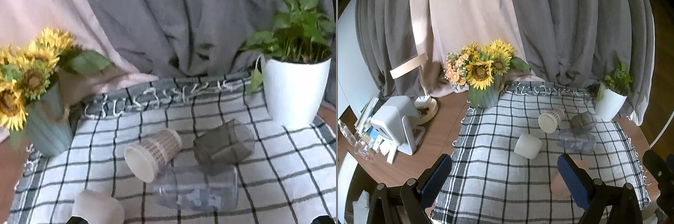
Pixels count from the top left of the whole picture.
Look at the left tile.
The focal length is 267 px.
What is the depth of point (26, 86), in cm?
39.8
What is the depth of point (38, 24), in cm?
49.7
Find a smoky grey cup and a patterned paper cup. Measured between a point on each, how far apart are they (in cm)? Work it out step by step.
Smoky grey cup: at (225, 143), depth ≈ 45.4 cm
Patterned paper cup: at (152, 152), depth ≈ 44.9 cm
Offset in the image plane ≈ 12.6 cm
Depth offset = 45.4 - 44.9 = 0.5 cm
Straight-line distance = sqrt(offset in the image plane^2 + depth offset^2) = sqrt(12.6^2 + 0.5^2) = 12.6 cm
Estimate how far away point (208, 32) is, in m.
0.533
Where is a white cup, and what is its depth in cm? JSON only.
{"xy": [100, 212], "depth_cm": 36.6}
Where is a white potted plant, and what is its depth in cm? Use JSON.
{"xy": [297, 78], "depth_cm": 44.4}
